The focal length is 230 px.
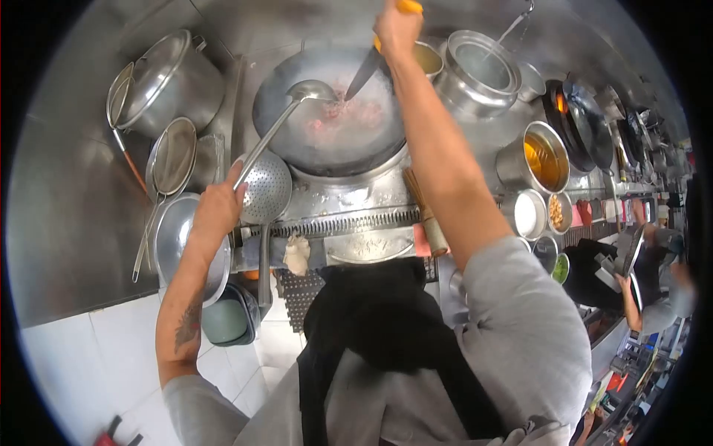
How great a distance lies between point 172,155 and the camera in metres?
0.54

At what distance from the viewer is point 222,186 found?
32.6 cm

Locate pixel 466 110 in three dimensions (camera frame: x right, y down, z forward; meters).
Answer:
(0.444, -0.481, 0.738)

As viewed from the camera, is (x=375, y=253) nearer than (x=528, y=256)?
No

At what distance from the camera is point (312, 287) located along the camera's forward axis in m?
1.43

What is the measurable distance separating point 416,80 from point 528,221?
56.3cm

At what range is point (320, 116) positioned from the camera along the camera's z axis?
1.851 feet

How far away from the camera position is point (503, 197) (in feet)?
2.34

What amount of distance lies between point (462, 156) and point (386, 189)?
0.47 meters

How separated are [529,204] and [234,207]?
0.77m

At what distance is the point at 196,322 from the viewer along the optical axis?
26.3 cm

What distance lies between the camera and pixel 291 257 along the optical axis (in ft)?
1.96

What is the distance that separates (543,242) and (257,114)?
104.1cm

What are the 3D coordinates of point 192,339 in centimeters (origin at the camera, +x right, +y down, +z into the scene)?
(-25.0, 16.6, 25.4)

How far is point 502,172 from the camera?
0.70 metres

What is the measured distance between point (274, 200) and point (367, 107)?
0.40 meters

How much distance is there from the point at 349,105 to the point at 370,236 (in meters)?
0.36

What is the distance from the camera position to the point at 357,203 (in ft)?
2.39

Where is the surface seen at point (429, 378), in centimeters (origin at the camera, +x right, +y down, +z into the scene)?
(7.2, 14.2, 17.8)
